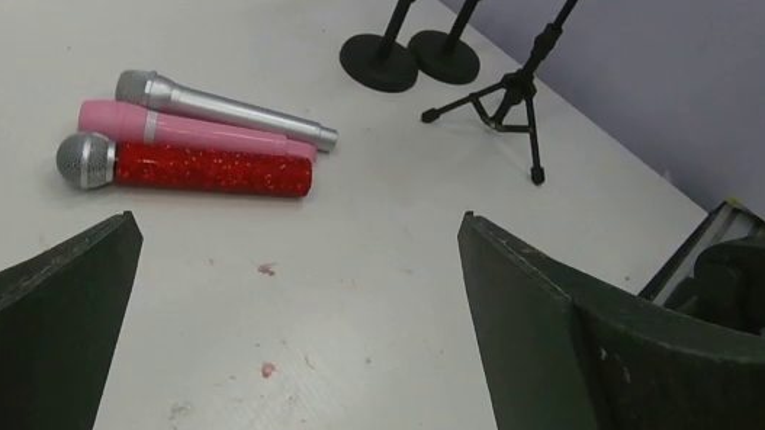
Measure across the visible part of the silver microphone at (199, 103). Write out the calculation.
Real size ≈ 23.5 cm
Edges: (117, 81), (337, 141)
Apparent size = √((337 - 117)² + (141 - 81)²) = 228 px
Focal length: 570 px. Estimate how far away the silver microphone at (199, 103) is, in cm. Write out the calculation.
Distance = focal length · real size / apparent size = 570 · 23.5 / 228 = 58.8 cm
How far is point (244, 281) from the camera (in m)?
0.498
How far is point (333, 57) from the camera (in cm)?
76.4
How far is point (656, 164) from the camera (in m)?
0.827
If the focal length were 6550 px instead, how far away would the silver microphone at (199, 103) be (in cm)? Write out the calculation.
Distance = focal length · real size / apparent size = 6550 · 23.5 / 228 = 675.1 cm
